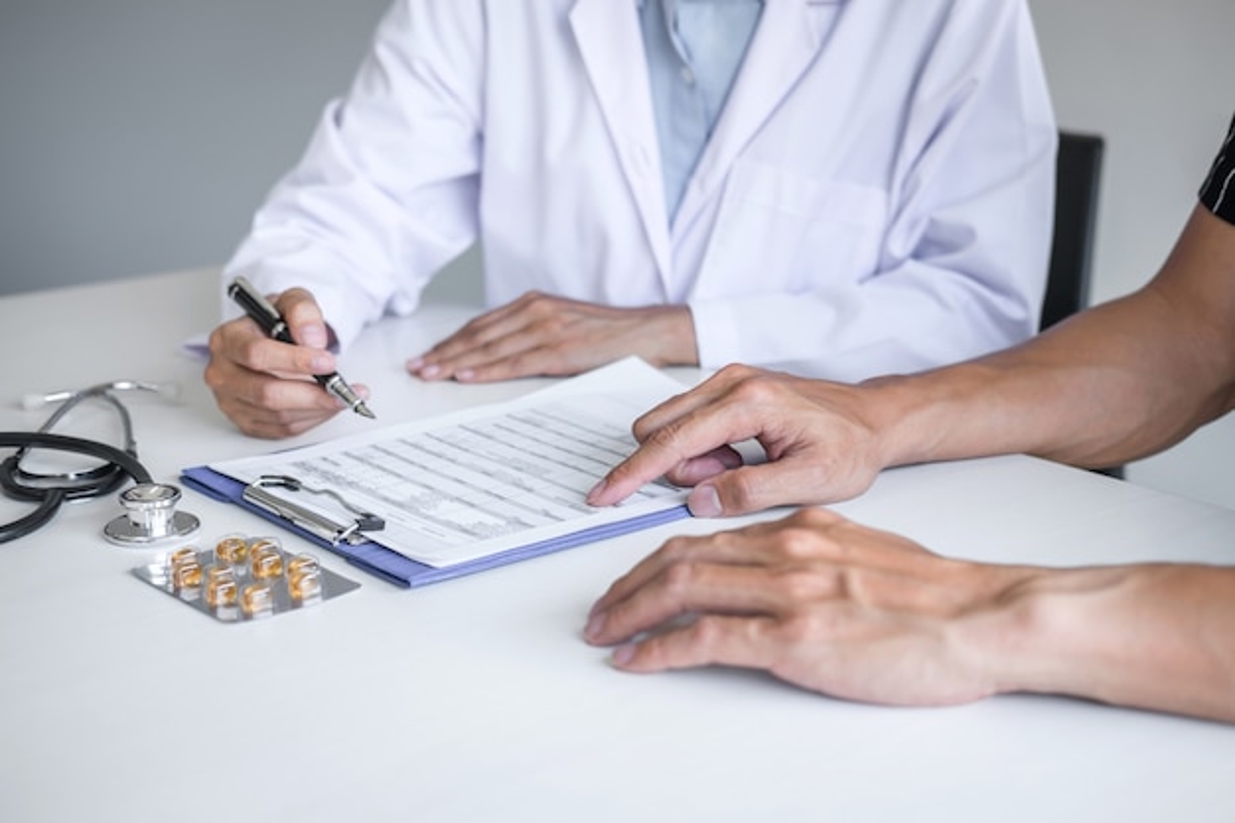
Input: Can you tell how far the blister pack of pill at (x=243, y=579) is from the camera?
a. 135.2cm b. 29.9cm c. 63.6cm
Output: a
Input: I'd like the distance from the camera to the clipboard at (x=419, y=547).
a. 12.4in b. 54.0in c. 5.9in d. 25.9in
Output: b
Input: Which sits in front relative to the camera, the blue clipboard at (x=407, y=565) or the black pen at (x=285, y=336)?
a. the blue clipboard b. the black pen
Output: a
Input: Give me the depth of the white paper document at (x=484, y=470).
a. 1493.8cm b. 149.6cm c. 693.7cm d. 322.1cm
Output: b
